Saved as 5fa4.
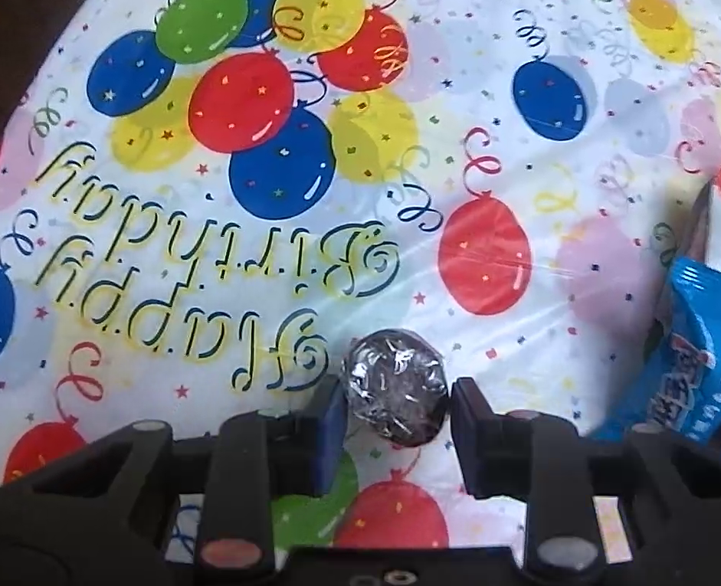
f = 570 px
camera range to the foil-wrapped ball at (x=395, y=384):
15 cm
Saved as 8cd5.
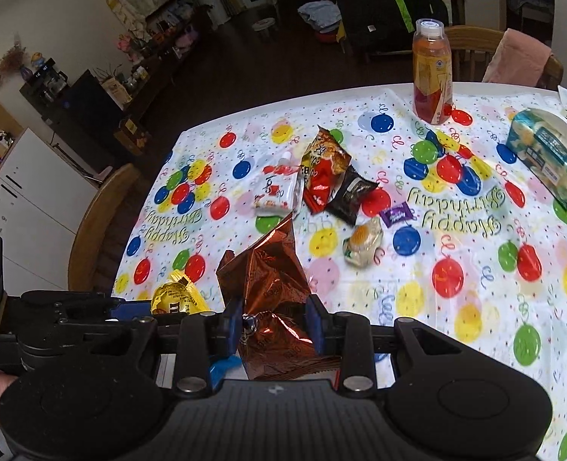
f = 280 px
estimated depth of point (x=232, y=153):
55 cm
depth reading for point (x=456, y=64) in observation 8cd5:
63 cm
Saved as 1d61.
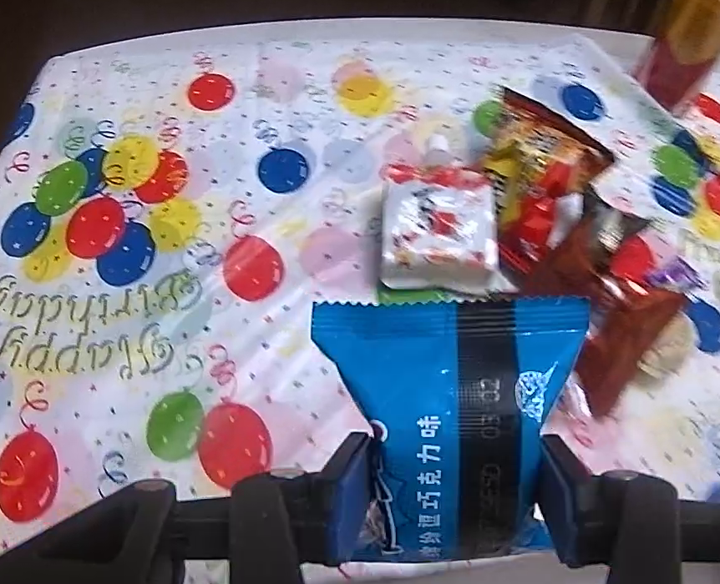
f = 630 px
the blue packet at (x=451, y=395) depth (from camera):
14 cm
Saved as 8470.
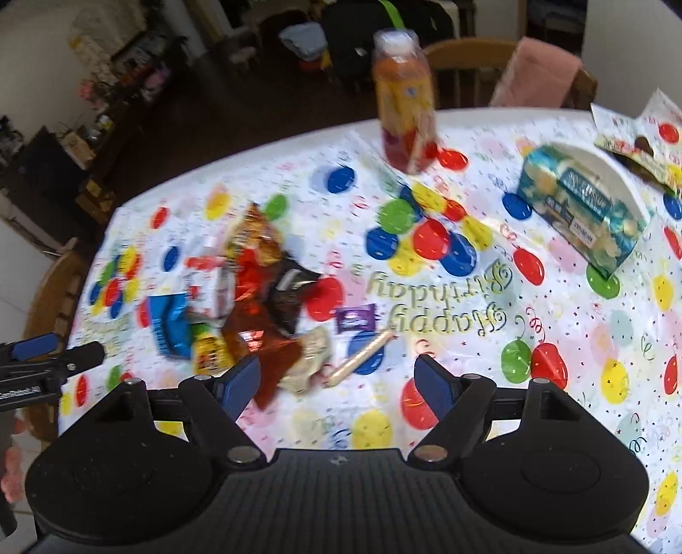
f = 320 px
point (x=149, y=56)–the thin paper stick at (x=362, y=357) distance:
425 cm
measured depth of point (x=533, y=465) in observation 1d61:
13 cm
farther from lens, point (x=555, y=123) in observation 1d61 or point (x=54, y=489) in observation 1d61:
point (x=555, y=123) in observation 1d61
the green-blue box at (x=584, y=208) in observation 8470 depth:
24 cm
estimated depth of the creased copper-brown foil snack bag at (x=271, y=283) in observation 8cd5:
14 cm
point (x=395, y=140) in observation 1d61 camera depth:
46 cm
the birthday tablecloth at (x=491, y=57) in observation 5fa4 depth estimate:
25 cm
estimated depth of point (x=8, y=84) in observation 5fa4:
40 cm
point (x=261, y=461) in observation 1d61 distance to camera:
32 cm
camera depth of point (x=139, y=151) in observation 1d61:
44 cm
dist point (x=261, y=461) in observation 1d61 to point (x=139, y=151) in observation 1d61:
25 cm
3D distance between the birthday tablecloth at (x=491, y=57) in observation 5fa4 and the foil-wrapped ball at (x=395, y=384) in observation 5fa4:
17 cm
